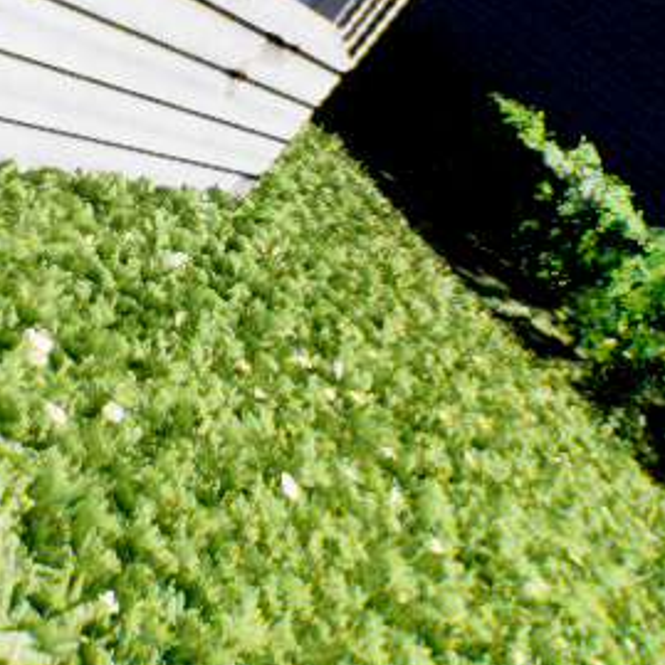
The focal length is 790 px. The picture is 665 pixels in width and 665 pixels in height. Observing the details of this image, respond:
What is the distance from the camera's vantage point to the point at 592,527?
16.6 ft

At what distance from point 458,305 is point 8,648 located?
5.35 metres

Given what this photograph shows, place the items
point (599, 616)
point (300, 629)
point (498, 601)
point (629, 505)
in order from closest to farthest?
point (300, 629), point (498, 601), point (599, 616), point (629, 505)

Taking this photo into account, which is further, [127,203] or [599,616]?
[599,616]

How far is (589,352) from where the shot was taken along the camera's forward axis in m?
8.32

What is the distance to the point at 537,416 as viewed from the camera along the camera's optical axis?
615cm

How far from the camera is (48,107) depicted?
270cm

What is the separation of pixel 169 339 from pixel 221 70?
48.7 inches

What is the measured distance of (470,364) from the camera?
5.71 m

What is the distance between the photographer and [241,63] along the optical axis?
3.33 meters

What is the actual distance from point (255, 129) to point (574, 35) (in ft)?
31.7

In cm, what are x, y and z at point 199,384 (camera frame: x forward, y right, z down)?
(284, -49, 17)

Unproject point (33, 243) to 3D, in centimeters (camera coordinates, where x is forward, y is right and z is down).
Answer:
(252, -100, -30)

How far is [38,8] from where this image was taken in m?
2.32

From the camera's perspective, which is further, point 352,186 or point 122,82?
point 352,186

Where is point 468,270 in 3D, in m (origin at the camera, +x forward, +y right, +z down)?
(8.19, 1.29, -0.67)

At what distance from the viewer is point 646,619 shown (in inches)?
184

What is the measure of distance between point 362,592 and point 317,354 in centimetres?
122

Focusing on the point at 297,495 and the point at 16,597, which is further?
the point at 297,495

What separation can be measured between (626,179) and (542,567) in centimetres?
895

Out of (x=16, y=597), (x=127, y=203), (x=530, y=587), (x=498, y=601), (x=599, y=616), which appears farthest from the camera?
(x=599, y=616)

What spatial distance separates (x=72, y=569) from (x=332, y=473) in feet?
4.39

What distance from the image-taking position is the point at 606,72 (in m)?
11.8
